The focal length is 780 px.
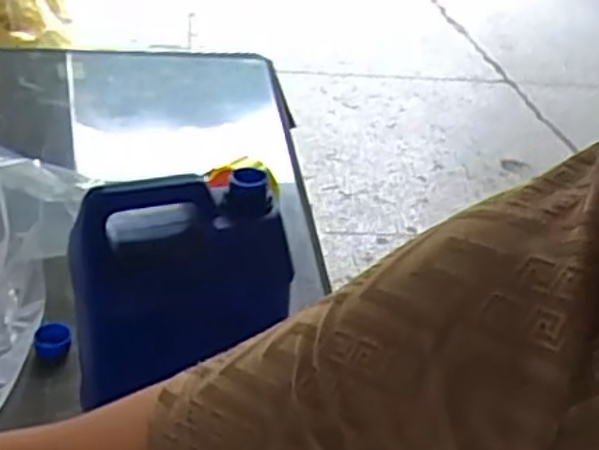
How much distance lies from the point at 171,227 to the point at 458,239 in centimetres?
44.3

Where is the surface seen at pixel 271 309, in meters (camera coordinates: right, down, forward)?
(-0.025, 0.076, 0.703)

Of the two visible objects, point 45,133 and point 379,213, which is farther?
point 379,213

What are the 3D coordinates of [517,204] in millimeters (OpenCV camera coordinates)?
(68, -6, 245)

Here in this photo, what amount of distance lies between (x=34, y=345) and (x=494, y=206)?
0.702 metres

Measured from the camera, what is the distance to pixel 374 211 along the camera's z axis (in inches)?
111.40

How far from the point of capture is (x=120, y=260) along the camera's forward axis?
648 mm

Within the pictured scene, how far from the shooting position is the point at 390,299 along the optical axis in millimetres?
249

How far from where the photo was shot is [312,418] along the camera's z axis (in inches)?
9.97

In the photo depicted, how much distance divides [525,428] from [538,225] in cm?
6.0

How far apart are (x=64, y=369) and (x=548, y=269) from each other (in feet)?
2.351

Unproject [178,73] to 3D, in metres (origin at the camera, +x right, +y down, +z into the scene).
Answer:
(-0.263, -0.328, 1.697)

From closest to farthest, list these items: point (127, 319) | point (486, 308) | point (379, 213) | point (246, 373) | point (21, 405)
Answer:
point (486, 308) < point (246, 373) < point (127, 319) < point (21, 405) < point (379, 213)

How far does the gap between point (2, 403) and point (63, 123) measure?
0.768 m

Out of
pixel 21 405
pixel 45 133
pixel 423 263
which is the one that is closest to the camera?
pixel 423 263

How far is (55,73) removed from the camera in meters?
1.489

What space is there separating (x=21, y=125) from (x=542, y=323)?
132.4cm

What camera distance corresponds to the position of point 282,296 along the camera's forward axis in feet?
2.309

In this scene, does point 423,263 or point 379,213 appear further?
point 379,213

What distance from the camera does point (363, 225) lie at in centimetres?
274.1

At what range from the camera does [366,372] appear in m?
0.243

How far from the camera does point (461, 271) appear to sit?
0.772 feet

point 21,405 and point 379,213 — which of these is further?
point 379,213
